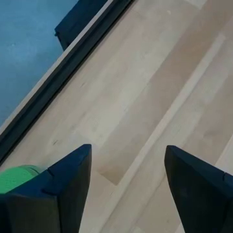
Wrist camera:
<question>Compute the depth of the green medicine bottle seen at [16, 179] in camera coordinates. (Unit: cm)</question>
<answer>19.5 centimetres</answer>
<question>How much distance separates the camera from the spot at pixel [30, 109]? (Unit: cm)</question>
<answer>30.3 centimetres</answer>
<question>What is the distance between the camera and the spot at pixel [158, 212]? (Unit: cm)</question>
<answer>26.9 centimetres</answer>
